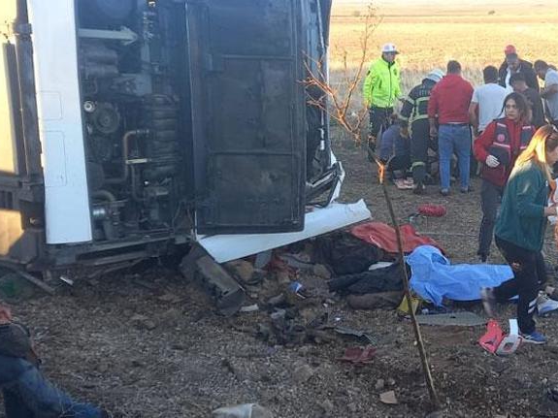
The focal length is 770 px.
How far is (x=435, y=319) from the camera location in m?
5.53

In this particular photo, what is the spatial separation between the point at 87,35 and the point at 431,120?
5789 millimetres

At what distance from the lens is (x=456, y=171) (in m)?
10.7

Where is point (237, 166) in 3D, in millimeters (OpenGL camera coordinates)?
(-314, 322, -5795)

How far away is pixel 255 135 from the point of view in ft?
18.9

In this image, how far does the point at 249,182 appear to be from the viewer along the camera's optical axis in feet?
19.2

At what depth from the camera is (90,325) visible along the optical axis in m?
5.34

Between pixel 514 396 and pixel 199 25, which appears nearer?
pixel 514 396

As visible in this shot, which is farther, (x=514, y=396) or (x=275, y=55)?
(x=275, y=55)

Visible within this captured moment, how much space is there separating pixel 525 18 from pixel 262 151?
217ft

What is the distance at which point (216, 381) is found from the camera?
14.9 ft

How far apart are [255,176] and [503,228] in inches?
73.4

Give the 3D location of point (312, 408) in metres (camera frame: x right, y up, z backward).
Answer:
(0.19, -1.10, -4.24)

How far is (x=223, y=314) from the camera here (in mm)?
5577

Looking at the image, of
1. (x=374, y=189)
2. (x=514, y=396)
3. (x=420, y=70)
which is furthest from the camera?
(x=420, y=70)

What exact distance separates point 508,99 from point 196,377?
11.2 ft

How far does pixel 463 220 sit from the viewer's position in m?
8.64

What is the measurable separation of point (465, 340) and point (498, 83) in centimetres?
623

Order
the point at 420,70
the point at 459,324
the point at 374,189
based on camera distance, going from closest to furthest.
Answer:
1. the point at 459,324
2. the point at 374,189
3. the point at 420,70

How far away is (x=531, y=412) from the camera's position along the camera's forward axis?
4.24 m

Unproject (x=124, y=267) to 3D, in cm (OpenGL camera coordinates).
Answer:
(-120, -45, -597)

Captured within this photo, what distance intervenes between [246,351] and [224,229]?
4.06ft
